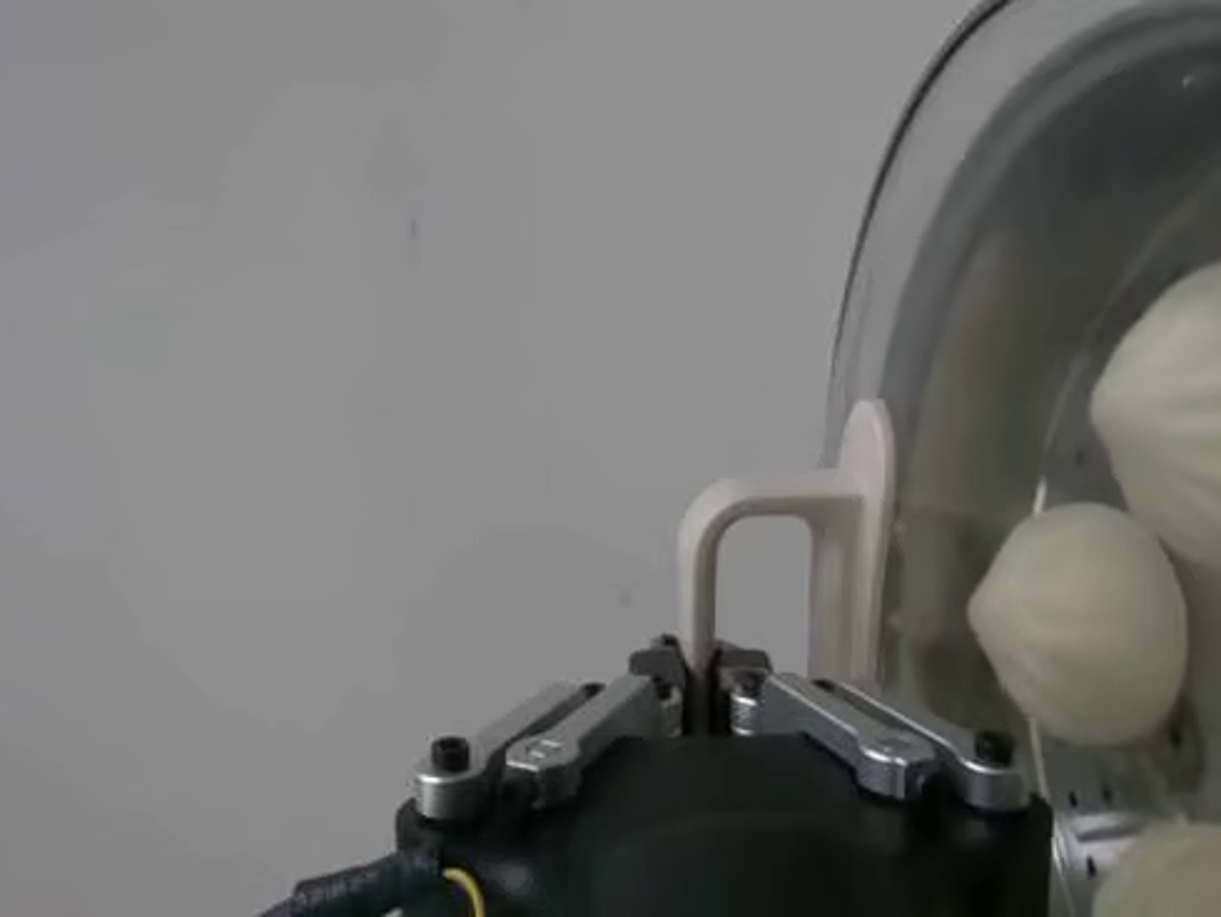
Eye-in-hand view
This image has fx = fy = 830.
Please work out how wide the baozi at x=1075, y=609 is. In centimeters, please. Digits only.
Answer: 6
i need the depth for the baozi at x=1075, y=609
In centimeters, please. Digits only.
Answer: 26
